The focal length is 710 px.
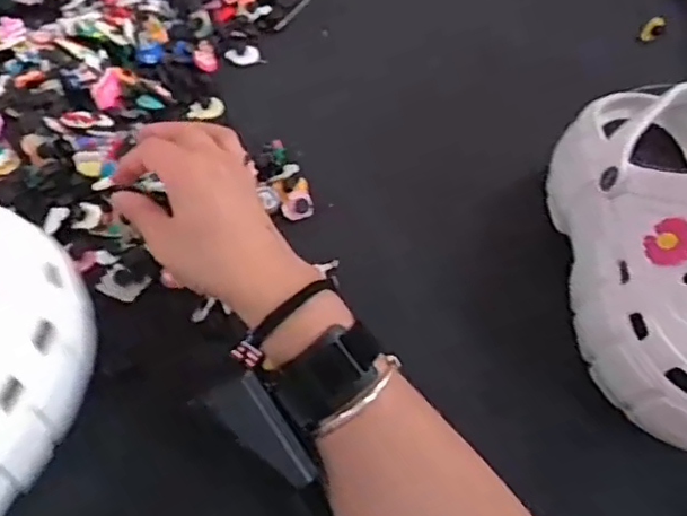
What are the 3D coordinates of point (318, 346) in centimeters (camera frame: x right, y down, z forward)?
(-1.4, 4.6, 37.3)

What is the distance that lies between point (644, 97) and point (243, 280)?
32.7 centimetres

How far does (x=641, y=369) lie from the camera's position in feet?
1.432

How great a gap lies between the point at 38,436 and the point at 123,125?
27.7 centimetres

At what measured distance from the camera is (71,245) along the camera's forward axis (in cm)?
48.0

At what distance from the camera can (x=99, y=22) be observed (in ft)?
1.864

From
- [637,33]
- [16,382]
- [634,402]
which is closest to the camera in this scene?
[16,382]

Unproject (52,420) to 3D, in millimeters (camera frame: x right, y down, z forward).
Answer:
(-155, 87, 360)

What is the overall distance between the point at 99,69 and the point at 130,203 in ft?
0.572

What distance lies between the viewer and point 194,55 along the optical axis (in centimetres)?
58.8

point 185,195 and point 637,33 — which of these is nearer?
point 185,195

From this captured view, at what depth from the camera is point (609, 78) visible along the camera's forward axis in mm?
730

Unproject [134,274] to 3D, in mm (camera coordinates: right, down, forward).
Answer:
(-143, 11, 471)

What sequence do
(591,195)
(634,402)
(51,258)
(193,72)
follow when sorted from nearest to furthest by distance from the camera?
1. (51,258)
2. (634,402)
3. (591,195)
4. (193,72)

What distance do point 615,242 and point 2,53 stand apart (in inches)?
19.16

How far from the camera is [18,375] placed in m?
0.339

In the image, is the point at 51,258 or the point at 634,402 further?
the point at 634,402

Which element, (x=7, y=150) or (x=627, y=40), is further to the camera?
(x=627, y=40)

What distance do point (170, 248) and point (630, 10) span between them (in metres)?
0.535

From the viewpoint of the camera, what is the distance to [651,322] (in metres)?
0.434

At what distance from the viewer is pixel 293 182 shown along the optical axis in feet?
1.752

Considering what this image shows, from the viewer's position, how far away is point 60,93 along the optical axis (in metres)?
0.524

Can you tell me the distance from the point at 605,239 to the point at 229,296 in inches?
9.73
